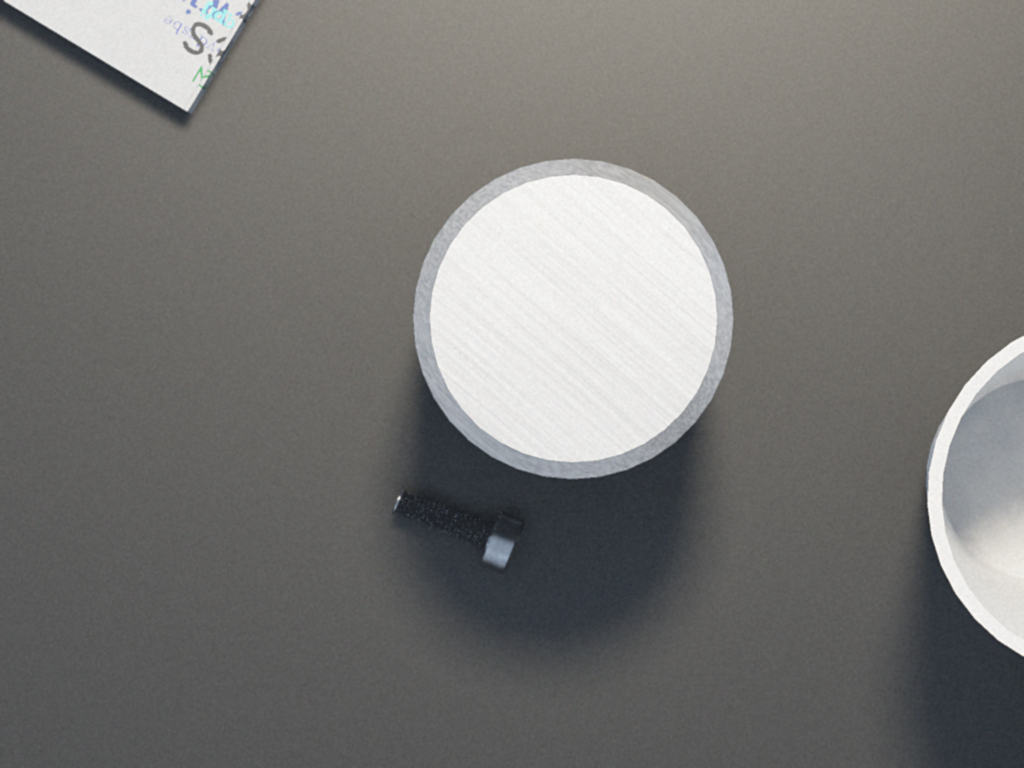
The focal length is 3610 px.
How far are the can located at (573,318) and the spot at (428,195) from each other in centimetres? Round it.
Roughly 12 centimetres.
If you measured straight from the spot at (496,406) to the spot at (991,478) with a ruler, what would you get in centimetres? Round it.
Roughly 17 centimetres.
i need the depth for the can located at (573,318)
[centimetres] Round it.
Roughly 83 centimetres.
